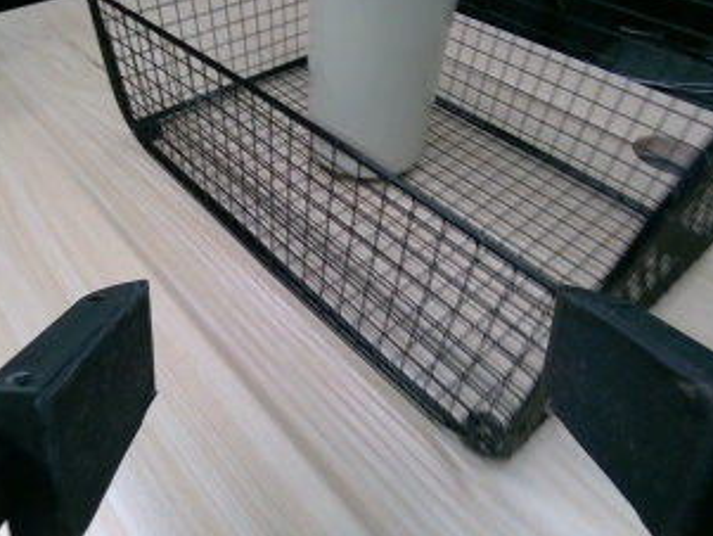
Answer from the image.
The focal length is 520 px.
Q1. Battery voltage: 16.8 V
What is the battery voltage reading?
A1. 16.8 V

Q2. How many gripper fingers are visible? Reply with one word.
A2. Two

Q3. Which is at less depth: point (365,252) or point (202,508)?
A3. Point (202,508).

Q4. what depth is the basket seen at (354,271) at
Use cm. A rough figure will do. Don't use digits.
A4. Twenty-nine centimetres.

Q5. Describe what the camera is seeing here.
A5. A black wire mesh basket sits on a light wooden surface, with a pale cylindrical object standing inside it. Two dark gripper fingers reach in from the left and right edges of the view.

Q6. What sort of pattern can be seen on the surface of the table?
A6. It has a pale wood grain with fine streaks running along it.

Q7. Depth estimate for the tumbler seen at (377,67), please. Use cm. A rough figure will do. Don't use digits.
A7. Twenty-eight centimetres.

